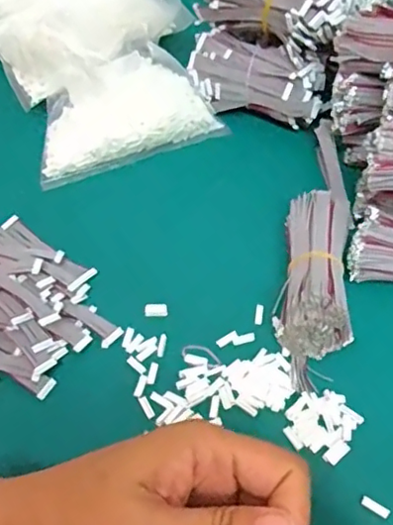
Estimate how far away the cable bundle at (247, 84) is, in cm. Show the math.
Opposite edges: (187, 63), (321, 100)
Real size ≈ 11.4 cm
Apparent size = √((321 - 187)² + (100 - 63)²) = 139 px
Focal length ≈ 570 px
Depth = focal length · real size / apparent size = 570 · 11.4 / 139 = 46.7 cm
